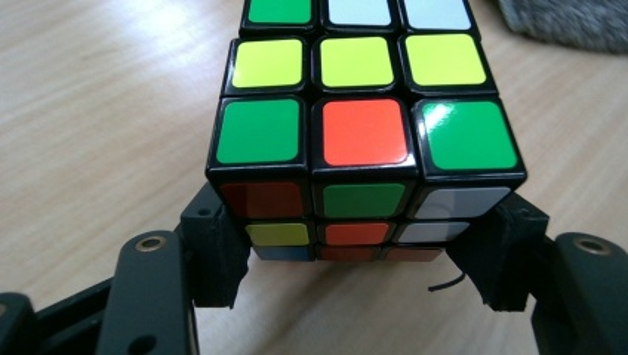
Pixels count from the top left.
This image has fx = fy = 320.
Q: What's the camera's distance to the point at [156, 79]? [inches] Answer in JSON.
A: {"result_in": 6.3}
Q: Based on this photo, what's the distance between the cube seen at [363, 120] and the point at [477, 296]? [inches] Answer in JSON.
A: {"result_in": 3.3}
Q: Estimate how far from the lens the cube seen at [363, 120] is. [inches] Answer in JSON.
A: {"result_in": 2.4}
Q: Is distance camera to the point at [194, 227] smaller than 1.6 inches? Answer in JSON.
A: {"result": false}
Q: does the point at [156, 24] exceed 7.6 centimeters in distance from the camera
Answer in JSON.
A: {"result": true}
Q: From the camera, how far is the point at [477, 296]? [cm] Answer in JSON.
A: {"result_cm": 10.8}
